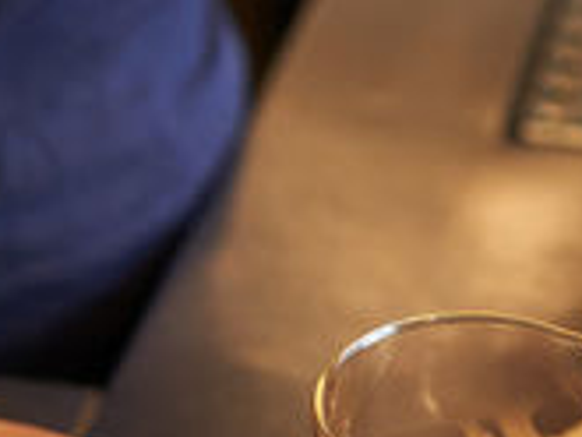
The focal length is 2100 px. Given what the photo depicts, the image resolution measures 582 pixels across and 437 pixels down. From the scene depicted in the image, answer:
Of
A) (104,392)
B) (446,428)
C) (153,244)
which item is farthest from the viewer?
(153,244)

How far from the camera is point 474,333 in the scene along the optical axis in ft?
2.45

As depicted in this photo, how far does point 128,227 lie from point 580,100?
0.26m

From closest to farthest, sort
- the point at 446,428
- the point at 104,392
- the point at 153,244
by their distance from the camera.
the point at 446,428 < the point at 104,392 < the point at 153,244

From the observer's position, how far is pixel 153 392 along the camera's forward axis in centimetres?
99

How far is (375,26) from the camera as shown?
1291 mm

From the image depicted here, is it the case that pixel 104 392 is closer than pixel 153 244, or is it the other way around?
pixel 104 392

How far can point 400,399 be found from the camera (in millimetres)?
749

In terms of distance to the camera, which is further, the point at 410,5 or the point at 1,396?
the point at 410,5

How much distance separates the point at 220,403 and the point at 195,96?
0.28 metres

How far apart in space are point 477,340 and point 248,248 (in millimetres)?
368

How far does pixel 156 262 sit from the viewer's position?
3.99ft

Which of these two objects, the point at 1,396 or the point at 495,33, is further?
the point at 495,33

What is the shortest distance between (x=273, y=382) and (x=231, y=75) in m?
0.32

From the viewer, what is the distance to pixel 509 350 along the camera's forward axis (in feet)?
2.45

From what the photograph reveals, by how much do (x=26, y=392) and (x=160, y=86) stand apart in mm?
252

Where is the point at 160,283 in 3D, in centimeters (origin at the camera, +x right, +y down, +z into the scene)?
(-7, 3, 114)

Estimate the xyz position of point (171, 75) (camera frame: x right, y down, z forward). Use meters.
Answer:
(-0.07, -0.08, 1.21)

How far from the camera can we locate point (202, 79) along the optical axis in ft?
4.04

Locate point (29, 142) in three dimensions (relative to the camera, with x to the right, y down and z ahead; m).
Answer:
(-0.14, -0.04, 1.14)

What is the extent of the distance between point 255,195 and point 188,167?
7cm

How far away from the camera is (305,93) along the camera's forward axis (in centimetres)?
123

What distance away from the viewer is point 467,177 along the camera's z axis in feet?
3.76
